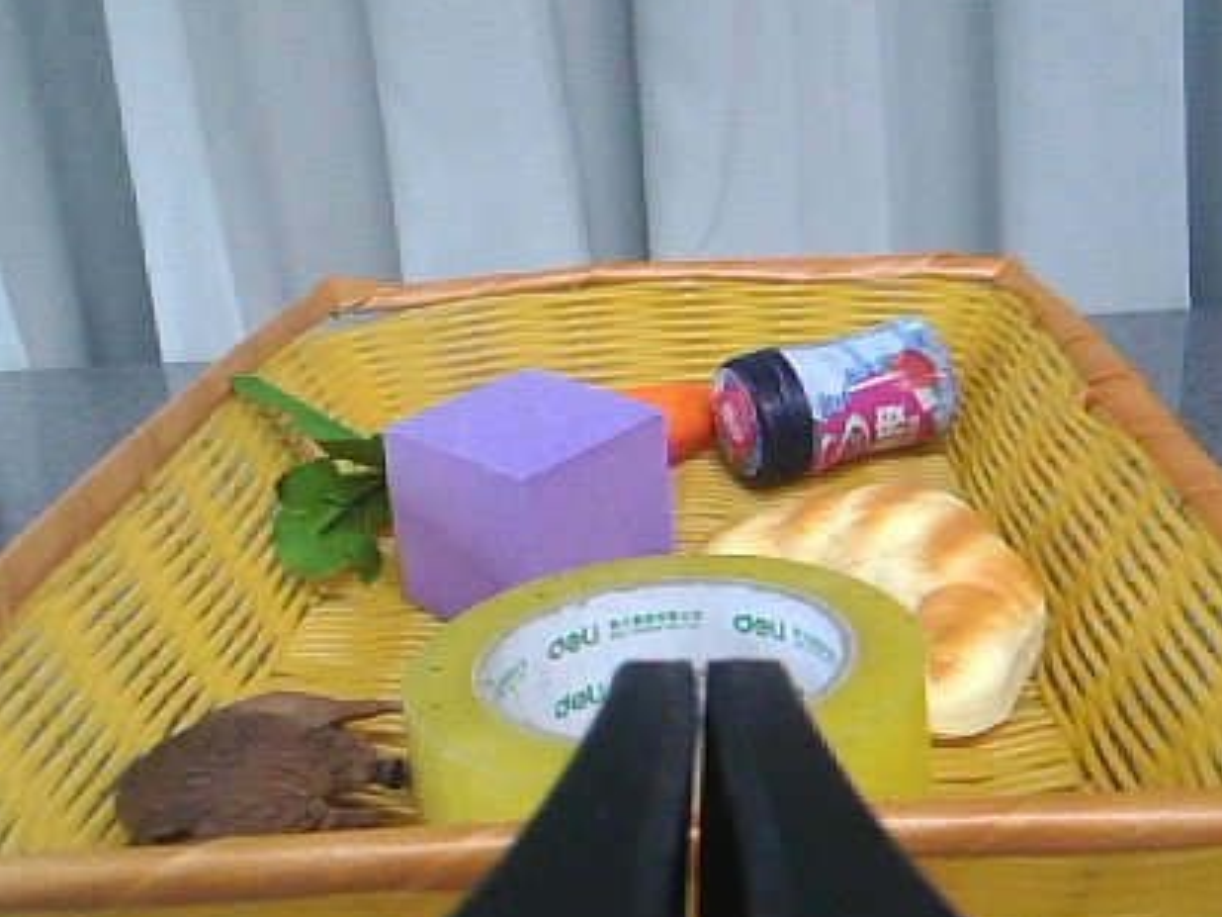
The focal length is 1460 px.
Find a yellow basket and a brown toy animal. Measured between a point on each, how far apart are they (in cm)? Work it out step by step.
Yellow basket: pixel (1214, 734), depth ≈ 29.5 cm
Brown toy animal: pixel (265, 764), depth ≈ 30.7 cm
Difference in the image plane ≈ 19.5 cm
Depth difference = 30.7 - 29.5 = 1.2 cm
Straight-line distance = √(difference in the image plane² + depth difference²) = √(19.5² + 1.2²) = 19.5 cm
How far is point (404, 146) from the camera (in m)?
0.714
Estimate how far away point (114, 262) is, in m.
0.773
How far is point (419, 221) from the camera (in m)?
0.729
